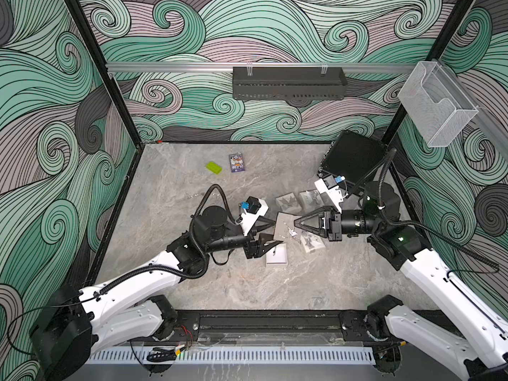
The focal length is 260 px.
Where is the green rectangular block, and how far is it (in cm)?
(212, 166), 112.5 cm
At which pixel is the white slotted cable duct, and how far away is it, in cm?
(349, 355), 71.3 cm
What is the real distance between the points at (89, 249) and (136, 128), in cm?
56.1
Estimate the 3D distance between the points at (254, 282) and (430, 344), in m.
0.468
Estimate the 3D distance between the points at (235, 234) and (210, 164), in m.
0.548
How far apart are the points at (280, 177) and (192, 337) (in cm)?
64.2
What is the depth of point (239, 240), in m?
0.632
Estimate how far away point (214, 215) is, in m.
0.579
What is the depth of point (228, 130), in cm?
122.3
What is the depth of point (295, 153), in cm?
120.5
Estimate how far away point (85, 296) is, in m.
0.435
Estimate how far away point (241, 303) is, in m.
0.792
